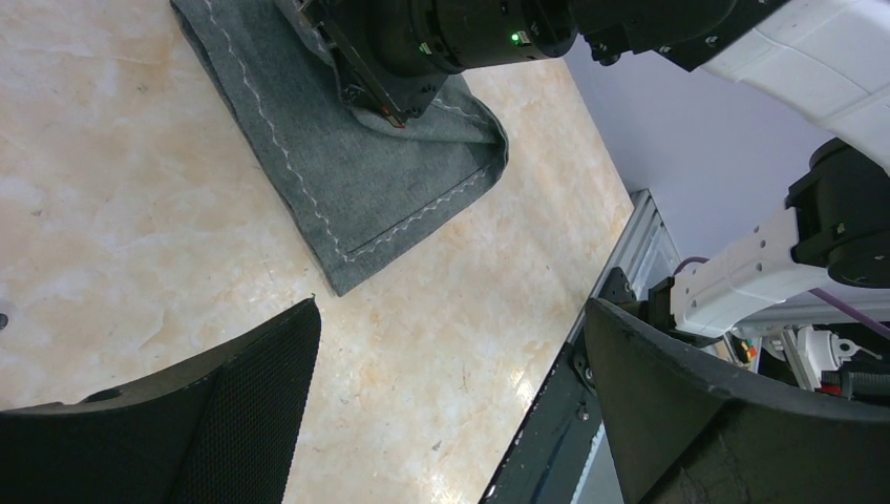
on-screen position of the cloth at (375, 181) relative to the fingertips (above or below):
above
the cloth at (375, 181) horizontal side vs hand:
left
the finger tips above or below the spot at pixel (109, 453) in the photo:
above
